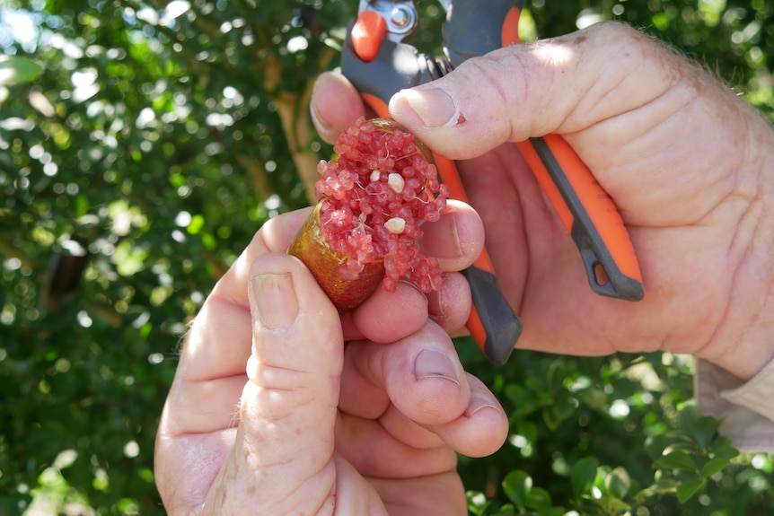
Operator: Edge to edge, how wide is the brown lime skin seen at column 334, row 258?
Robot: 3 cm.
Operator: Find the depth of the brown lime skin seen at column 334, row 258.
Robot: 28 cm.
